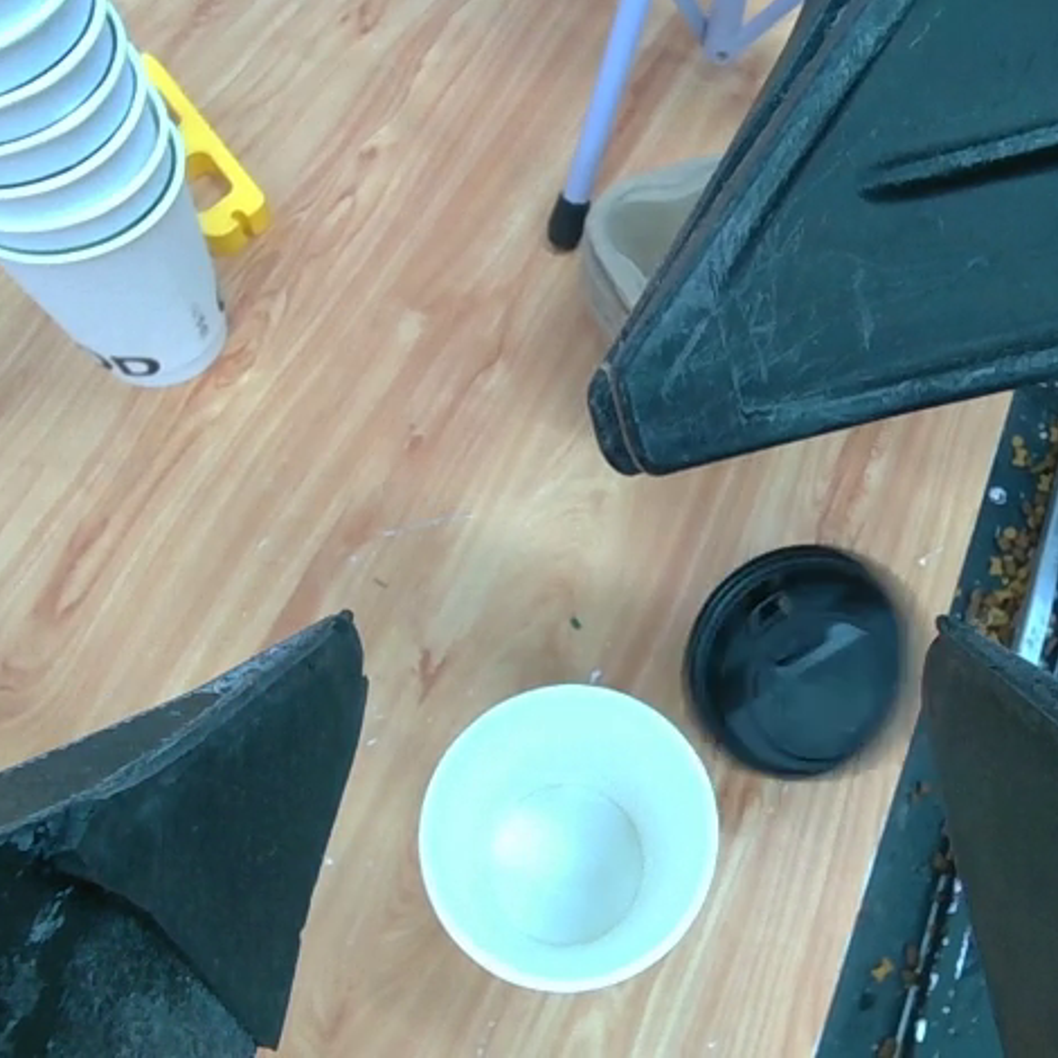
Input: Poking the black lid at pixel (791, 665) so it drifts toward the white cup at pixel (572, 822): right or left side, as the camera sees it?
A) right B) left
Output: A
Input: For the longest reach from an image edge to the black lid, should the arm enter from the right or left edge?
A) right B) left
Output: B
